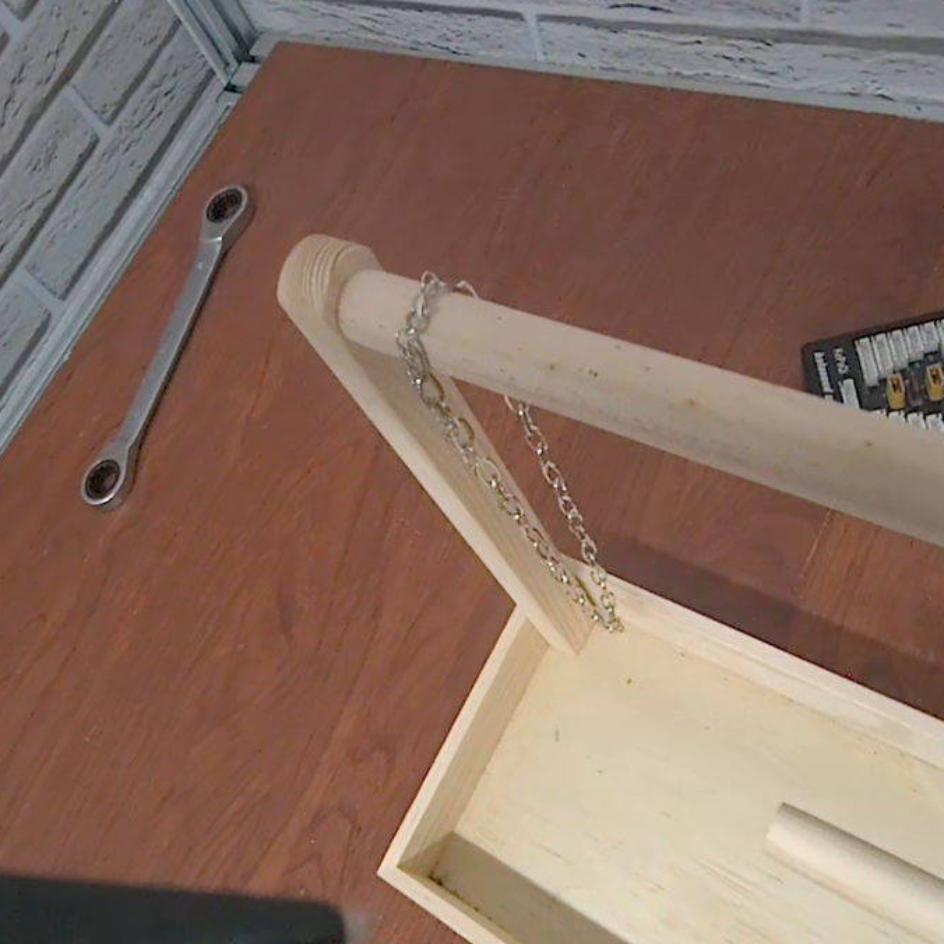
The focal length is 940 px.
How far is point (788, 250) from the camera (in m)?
0.485
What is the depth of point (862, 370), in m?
0.429
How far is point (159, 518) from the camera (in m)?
0.548
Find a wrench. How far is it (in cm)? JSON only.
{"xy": [108, 479], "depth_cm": 57.4}
